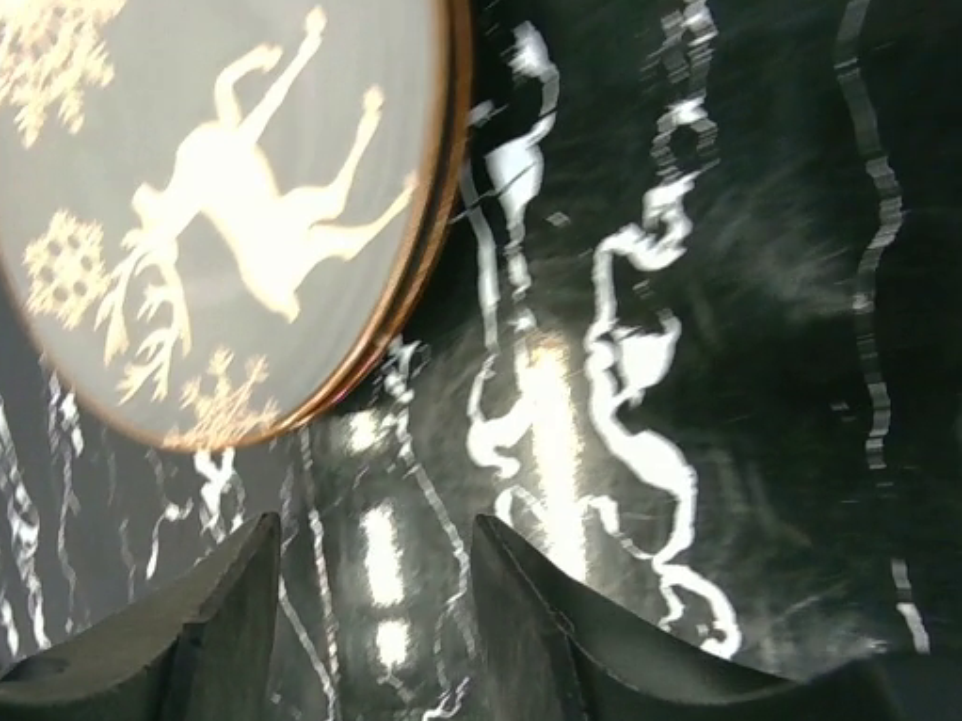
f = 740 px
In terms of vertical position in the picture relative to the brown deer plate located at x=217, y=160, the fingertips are further down.
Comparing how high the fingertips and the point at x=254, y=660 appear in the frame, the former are higher.
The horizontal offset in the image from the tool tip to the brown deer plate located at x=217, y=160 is 2.0 inches left.
